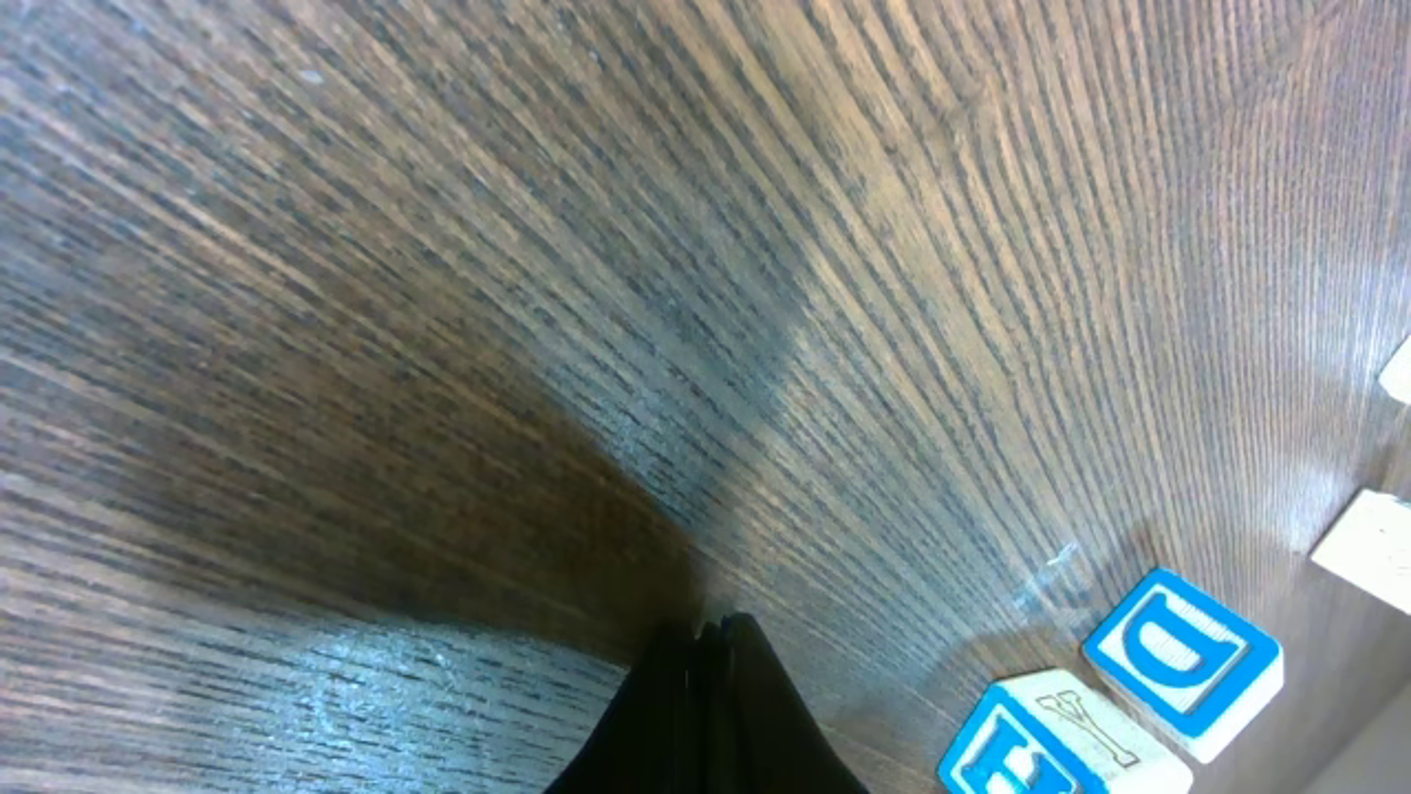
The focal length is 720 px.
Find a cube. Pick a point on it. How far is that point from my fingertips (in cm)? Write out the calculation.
Where the fingertips would meet: at (701, 652), depth ≈ 9.5 cm
Cube: at (1182, 658), depth ≈ 16.4 cm
Forward = object depth - fingertip depth = 16.4 - 9.5 = 6.9 cm
Right of the fingertips ≈ 11.1 cm
Down from the fingertips ≈ 2.6 cm
Total distance = √(forward² + right² + down²) = √(6.9² + 11.1² + 2.6²) = 13.3 cm
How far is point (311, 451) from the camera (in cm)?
6.1
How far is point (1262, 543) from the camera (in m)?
0.22
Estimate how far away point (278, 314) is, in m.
0.06
